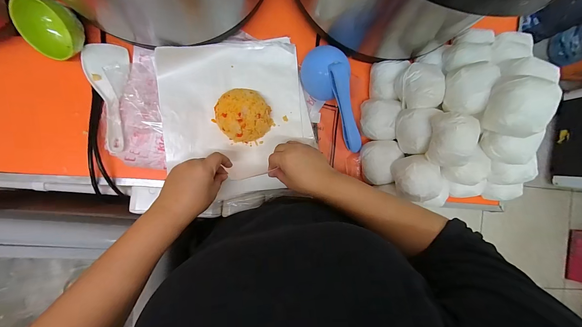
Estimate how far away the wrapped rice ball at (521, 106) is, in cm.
36.5
